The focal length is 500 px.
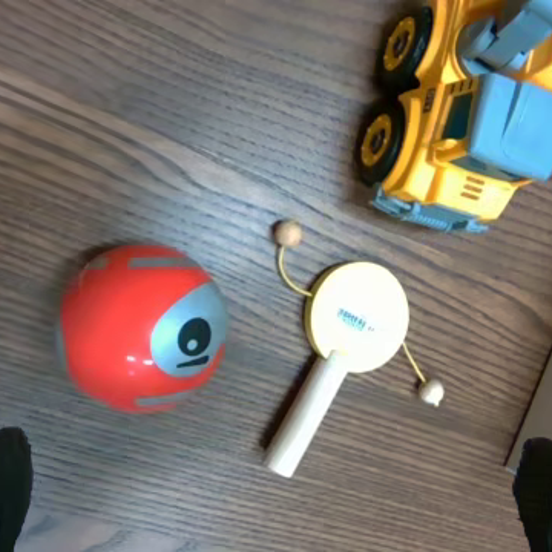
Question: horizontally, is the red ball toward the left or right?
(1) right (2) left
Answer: (2)

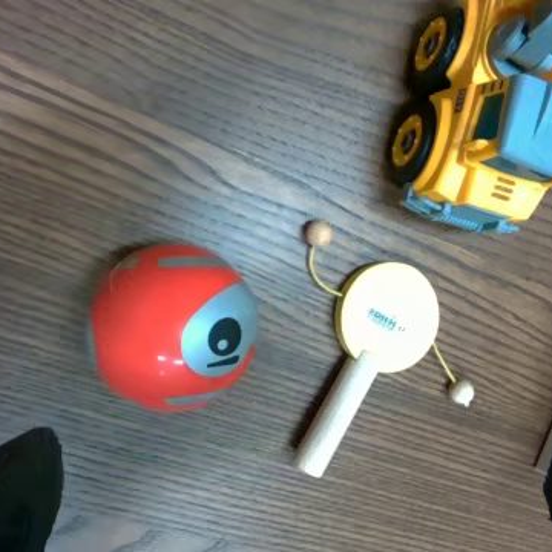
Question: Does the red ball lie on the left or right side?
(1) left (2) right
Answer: (1)

